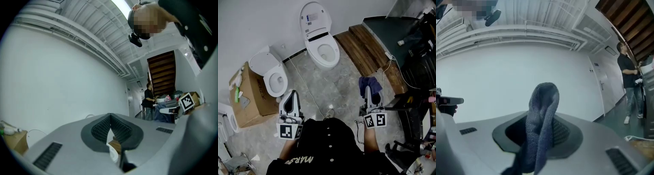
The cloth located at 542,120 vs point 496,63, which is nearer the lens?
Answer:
the cloth located at 542,120
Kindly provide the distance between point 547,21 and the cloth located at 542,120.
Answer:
191 centimetres
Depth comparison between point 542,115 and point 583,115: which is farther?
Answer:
point 583,115
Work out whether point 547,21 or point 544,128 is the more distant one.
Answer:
point 547,21
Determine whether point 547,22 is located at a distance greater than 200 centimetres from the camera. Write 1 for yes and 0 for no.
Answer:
0
